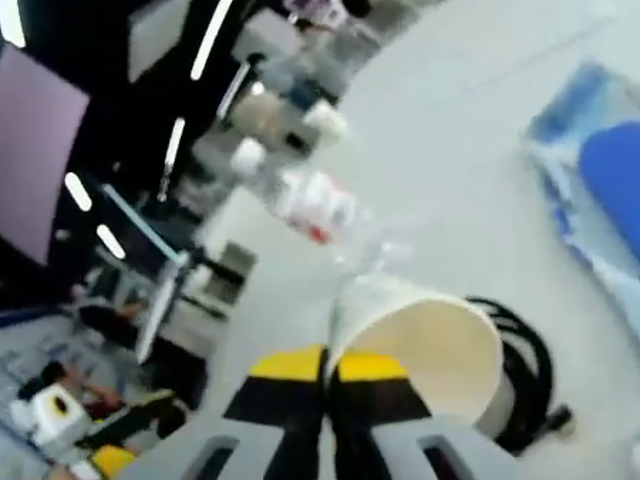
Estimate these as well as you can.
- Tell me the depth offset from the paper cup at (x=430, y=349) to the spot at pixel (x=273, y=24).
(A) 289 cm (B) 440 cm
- B
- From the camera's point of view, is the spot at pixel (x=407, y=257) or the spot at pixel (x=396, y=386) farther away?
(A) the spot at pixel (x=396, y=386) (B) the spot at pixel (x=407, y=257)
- B
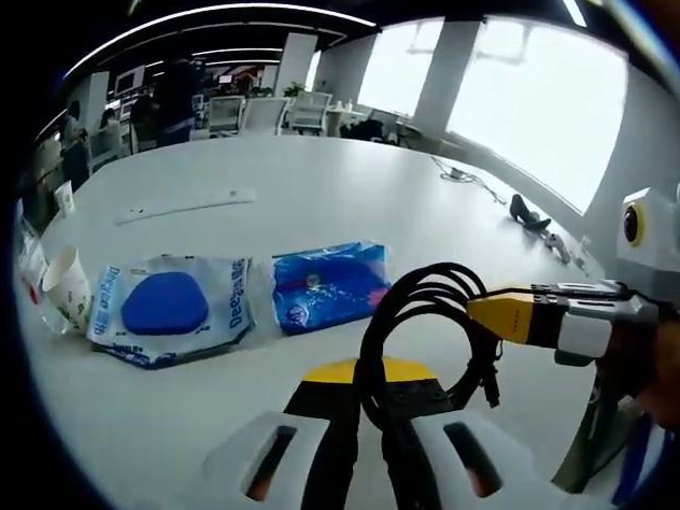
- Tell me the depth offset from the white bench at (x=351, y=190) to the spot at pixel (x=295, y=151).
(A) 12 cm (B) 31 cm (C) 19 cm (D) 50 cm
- C
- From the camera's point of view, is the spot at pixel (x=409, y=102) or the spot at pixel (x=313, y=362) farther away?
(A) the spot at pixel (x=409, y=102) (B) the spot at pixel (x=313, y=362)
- A
